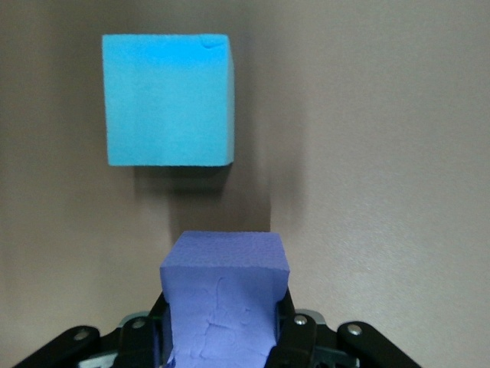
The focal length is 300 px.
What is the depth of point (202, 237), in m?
0.17
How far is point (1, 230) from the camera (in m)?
0.23
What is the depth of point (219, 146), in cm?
14.0
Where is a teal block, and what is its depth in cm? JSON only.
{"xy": [169, 100], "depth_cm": 13.8}
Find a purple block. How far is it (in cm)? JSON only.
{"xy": [223, 291], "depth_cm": 13.5}
